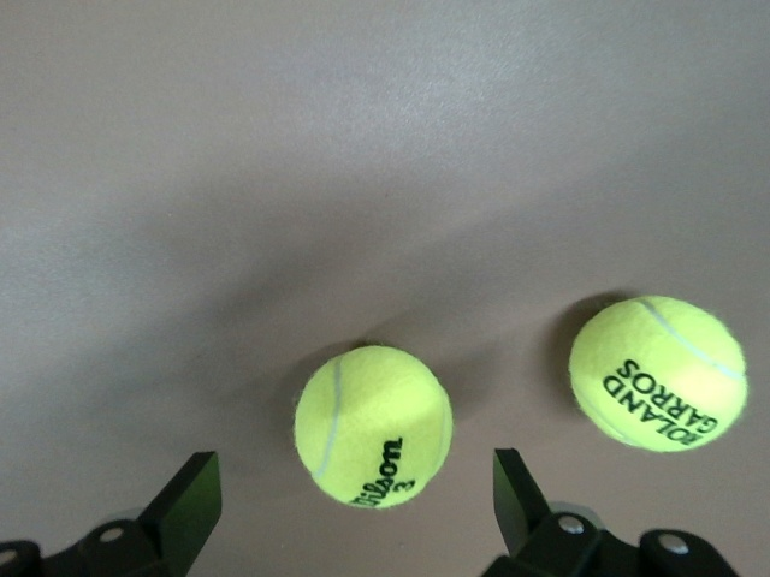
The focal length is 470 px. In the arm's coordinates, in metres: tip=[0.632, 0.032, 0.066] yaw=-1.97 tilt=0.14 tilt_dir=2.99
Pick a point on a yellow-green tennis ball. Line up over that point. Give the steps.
Yellow-green tennis ball: at (373, 420)
Spot straight below the gripper: (357, 441)
Gap right in the picture ≈ 0.006 m
Gap up in the picture ≈ 0.007 m
Picture right, in the arm's axes = (cos(yaw), sin(yaw)) = (cos(-1.97), sin(-1.97)) = (-0.389, -0.921)
Picture up, in the arm's axes = (-sin(yaw), cos(yaw)) = (0.921, -0.389)
Move = gap right · picture right + gap up · picture up = 0.006 · (-0.389, -0.921) + 0.007 · (0.921, -0.389) = (0.004, -0.008) m
Target = tip + move = (0.632, 0.032) + (0.004, -0.008) = (0.636, 0.024) m
Distance to move = √(0.004² + (-0.008)²) = 0.009 m
Lined up before moving (within 0.02 m)? 0.009 < 0.02, so yes
